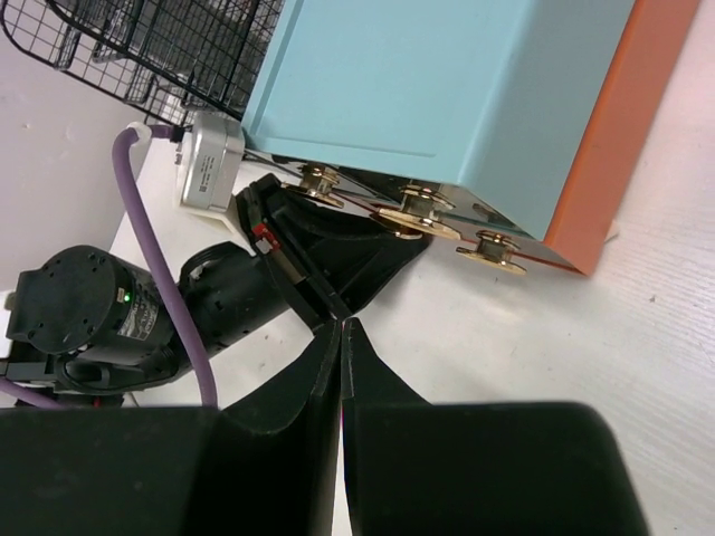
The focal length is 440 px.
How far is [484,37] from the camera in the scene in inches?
5.86

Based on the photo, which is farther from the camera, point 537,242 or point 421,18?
point 537,242

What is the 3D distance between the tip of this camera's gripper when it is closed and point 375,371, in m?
0.05

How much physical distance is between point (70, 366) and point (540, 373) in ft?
0.90

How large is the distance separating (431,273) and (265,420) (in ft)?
0.86

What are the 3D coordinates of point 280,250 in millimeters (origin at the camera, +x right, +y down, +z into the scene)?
(-47, -12, 264)

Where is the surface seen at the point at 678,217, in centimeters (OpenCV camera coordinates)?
(16.5, -2.8, 22.6)

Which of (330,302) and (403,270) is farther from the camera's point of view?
(403,270)

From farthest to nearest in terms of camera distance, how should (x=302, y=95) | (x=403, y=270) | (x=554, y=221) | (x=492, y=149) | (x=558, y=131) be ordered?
(x=403, y=270) > (x=302, y=95) > (x=554, y=221) > (x=558, y=131) > (x=492, y=149)

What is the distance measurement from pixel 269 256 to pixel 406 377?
134mm

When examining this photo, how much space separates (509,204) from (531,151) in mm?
22

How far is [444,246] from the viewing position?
32.1cm

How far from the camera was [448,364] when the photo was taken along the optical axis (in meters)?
0.30

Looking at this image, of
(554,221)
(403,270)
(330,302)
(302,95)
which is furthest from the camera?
(403,270)

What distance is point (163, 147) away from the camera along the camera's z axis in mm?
746

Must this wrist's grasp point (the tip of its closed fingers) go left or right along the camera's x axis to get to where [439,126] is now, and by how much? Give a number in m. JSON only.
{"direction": "right", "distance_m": 0.034}

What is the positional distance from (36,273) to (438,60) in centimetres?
22.7

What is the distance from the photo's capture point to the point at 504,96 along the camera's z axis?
143 millimetres

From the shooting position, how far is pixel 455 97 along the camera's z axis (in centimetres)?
15.5

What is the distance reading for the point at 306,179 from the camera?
0.25m

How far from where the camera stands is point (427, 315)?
317 millimetres

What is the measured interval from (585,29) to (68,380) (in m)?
0.32

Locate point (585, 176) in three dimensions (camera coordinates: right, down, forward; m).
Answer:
(0.102, -0.042, 0.197)

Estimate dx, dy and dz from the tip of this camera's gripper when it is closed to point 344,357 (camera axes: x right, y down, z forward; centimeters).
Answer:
(0.2, 0.2, -4.2)

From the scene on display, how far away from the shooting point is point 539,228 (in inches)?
7.29

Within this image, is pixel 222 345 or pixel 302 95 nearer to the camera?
pixel 302 95

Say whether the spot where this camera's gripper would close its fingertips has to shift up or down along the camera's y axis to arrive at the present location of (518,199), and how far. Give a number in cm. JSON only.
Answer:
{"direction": "up", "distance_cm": 4.6}
